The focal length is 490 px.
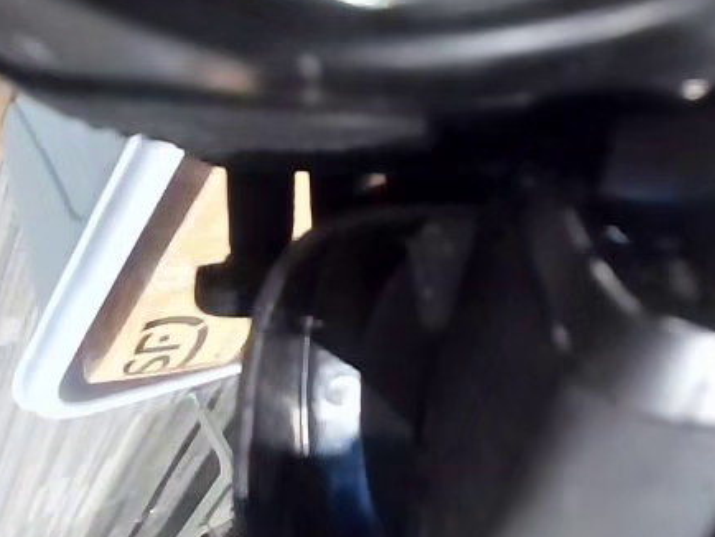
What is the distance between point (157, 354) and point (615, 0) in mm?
424

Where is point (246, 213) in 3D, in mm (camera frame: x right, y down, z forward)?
(-28, -14, 124)

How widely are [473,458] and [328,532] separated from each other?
76 millimetres

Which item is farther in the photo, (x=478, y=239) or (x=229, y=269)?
(x=229, y=269)

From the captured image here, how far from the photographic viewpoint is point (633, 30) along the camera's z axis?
0.04m

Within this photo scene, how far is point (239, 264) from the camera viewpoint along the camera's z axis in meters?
0.13

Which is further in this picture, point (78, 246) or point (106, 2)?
point (78, 246)

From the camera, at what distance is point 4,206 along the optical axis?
97.5cm

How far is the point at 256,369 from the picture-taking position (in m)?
0.11

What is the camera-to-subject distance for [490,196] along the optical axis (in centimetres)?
7.1

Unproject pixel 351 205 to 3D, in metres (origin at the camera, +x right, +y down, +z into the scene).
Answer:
(-0.001, -0.013, 0.104)

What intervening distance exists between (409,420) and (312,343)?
1.59 inches

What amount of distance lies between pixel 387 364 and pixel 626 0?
6.8 centimetres

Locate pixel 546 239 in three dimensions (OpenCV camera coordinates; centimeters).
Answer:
(1.9, -0.3, 4.9)

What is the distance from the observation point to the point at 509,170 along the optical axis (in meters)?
0.06

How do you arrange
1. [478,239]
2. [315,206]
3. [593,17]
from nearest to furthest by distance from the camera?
[593,17], [478,239], [315,206]

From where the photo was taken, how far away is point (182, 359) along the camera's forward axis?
1.421ft

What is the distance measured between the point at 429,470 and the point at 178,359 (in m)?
0.39

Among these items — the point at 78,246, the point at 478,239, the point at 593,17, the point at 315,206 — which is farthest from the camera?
the point at 78,246

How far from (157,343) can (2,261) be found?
91.7 centimetres

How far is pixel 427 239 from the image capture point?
8.0cm

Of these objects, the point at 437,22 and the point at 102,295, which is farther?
the point at 102,295

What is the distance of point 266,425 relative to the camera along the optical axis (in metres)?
0.12
